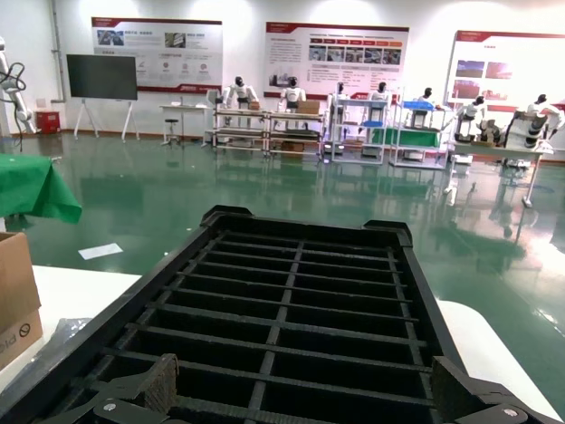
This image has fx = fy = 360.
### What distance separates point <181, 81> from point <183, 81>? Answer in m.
0.04

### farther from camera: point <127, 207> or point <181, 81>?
point <181, 81>

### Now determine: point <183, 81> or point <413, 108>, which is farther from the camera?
point <183, 81>

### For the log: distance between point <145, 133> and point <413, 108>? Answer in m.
5.63

